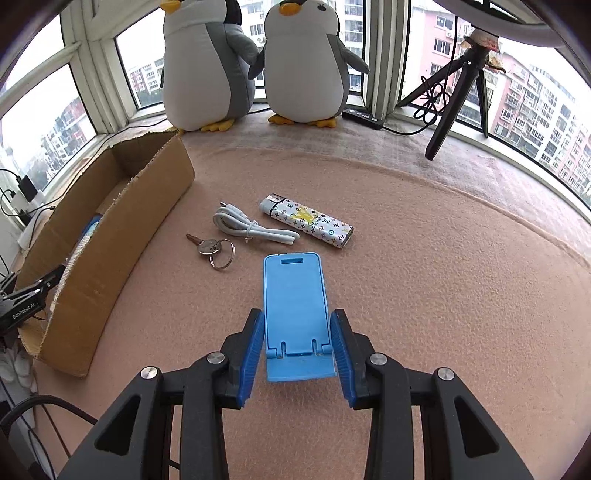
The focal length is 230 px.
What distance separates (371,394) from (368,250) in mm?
128

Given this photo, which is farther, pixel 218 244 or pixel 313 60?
pixel 313 60

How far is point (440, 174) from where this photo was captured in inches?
9.11

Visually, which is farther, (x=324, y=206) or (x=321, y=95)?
(x=321, y=95)

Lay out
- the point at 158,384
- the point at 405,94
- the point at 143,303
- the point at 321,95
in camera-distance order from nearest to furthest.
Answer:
1. the point at 158,384
2. the point at 143,303
3. the point at 321,95
4. the point at 405,94

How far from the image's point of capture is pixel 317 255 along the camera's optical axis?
0.454 feet

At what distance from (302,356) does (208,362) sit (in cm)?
5.2

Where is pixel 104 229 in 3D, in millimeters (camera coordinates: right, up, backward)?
(-150, 21, -130)

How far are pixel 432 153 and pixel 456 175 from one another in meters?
0.043

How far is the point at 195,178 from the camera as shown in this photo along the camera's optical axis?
0.792 feet

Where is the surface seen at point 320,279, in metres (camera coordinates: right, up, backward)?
(0.013, -0.013, -0.130)

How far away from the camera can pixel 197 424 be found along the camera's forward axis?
4.5 cm

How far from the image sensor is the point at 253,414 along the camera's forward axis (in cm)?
11.6

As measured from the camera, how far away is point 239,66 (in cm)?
25.5

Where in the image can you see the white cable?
(251, 229)

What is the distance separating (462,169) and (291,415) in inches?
13.58

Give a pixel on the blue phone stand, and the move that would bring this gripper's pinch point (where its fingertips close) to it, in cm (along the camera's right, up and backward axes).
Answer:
(295, 302), offset (-0.2, 1.1, 0.7)

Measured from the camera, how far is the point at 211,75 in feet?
0.802

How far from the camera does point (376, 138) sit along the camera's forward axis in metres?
0.275

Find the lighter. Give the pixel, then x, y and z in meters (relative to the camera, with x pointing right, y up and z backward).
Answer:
(306, 221), at (0.007, 0.028, -0.181)
